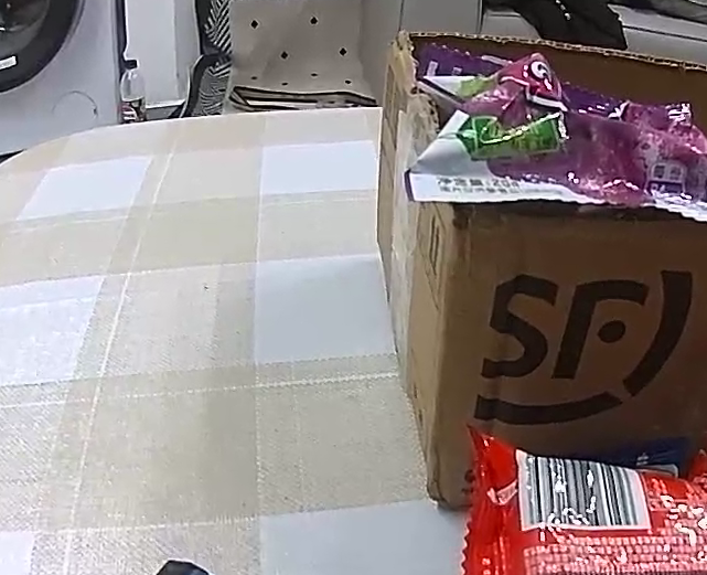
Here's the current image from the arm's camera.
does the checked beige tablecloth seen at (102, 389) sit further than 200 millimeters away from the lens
Yep
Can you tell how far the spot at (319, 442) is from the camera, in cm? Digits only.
28.6
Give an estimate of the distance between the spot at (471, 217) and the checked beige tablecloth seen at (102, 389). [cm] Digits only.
21.9
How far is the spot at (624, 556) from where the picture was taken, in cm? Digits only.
16.1
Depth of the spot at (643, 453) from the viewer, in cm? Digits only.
23.1
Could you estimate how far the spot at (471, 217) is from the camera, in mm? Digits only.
178
